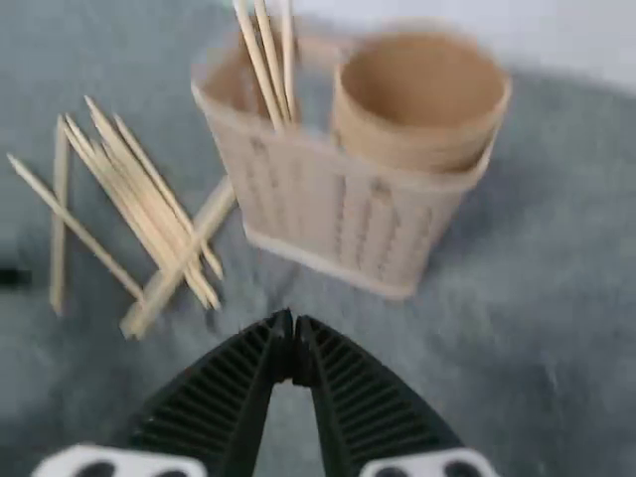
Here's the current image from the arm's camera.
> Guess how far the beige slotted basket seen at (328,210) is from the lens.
0.267m
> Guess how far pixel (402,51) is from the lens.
0.239m
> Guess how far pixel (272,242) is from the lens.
0.349m
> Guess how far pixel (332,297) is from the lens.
0.333m
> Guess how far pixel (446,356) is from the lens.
0.314m
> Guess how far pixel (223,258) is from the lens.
0.348m
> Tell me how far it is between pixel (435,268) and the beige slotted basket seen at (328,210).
0.119m
